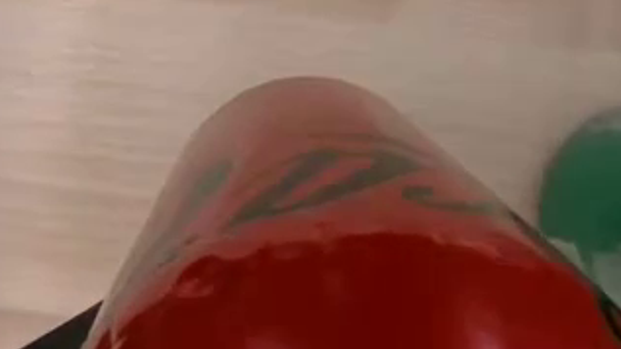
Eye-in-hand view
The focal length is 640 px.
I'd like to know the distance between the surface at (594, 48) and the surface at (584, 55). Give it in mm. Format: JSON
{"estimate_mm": 3}
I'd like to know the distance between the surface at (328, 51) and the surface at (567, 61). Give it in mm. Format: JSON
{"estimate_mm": 68}
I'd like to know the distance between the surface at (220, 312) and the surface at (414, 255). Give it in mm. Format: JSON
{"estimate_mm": 19}
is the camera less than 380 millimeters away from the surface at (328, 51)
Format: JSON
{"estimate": true}
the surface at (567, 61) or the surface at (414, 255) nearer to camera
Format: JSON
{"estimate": "surface at (414, 255)"}
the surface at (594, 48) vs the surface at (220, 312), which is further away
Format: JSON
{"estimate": "surface at (594, 48)"}
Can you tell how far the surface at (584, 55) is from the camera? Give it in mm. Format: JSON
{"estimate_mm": 187}
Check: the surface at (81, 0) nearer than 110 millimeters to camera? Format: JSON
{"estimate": false}
